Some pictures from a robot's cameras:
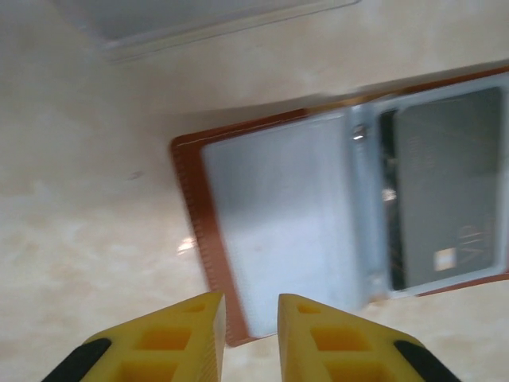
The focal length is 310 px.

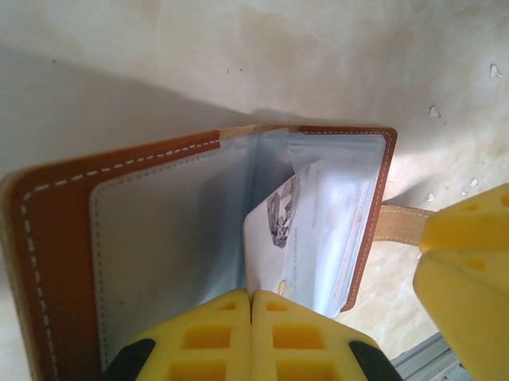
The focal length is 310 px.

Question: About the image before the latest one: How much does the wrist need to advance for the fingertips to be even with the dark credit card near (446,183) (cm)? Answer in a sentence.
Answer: The along-axis distance from the fingertips to the dark credit card near (446,183) works out to 5.4 centimeters.

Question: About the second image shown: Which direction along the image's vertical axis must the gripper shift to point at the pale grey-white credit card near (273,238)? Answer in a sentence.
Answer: Pointing the TCP at the pale grey-white credit card near (273,238) means moving it in the image up.

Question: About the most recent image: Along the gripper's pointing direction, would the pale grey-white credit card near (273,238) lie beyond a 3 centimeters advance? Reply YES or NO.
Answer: NO

